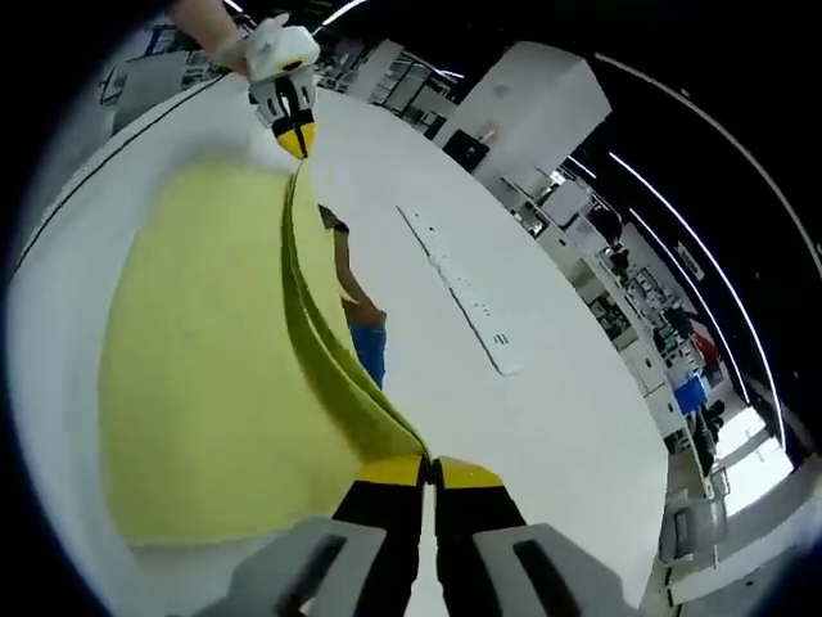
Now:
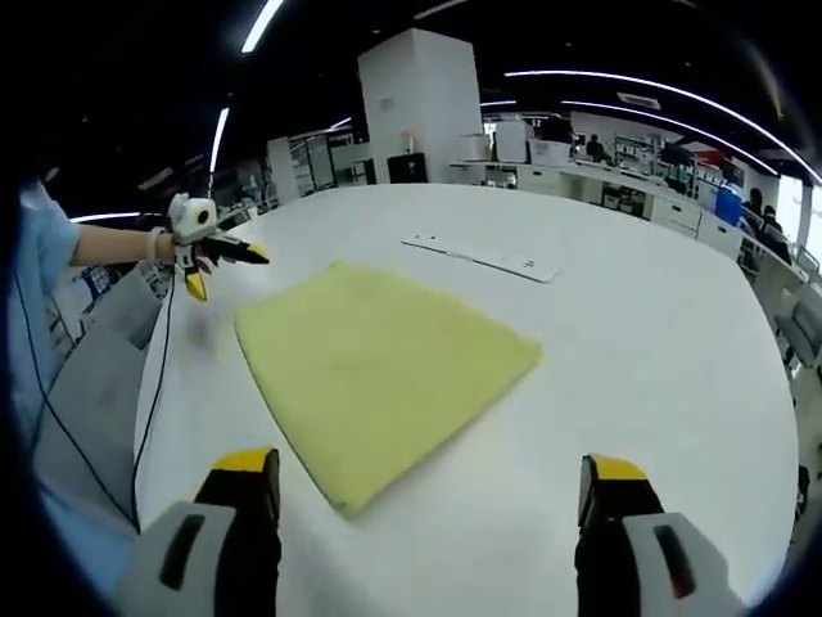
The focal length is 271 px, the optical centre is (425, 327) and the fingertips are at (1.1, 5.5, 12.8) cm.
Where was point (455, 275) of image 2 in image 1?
[416, 293]
